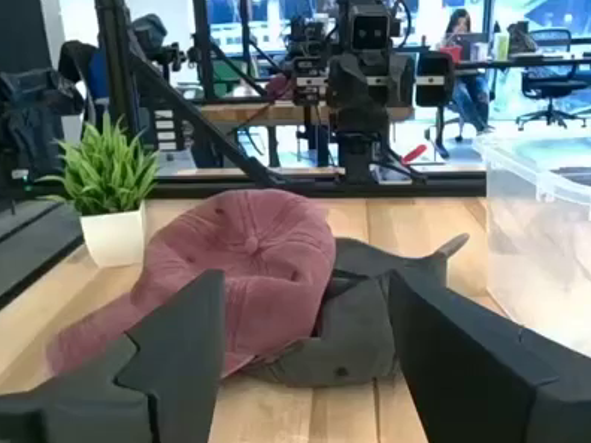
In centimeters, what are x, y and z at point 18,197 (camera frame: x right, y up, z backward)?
(-51.5, 4.5, -87.3)

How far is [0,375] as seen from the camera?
14.96 inches

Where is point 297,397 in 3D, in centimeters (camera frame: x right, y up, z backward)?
(0.1, -12.6, -35.0)

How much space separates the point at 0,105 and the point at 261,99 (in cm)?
133.2

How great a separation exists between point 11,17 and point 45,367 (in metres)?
3.16

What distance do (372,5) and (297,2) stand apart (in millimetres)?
2954

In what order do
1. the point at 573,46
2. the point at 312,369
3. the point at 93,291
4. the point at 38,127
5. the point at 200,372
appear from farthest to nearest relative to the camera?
the point at 573,46, the point at 38,127, the point at 93,291, the point at 312,369, the point at 200,372

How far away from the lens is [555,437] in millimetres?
58

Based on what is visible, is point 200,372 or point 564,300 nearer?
point 200,372

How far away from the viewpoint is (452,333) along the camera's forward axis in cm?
8.0

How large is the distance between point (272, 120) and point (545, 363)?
6.502 ft

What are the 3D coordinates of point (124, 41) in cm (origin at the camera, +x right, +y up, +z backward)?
(-26.0, 27.4, -71.9)

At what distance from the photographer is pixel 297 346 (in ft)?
1.10

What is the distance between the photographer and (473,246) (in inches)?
22.88

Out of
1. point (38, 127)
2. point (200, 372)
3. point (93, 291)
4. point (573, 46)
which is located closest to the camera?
point (200, 372)

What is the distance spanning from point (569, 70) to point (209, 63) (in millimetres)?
3221

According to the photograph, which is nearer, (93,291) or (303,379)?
(303,379)

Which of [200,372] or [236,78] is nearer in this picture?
[200,372]

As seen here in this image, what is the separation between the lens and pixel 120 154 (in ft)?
1.75

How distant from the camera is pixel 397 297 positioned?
10.3cm

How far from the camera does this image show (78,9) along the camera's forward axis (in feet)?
11.04

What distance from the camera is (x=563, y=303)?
1.183 feet

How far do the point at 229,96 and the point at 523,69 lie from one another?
2.87m
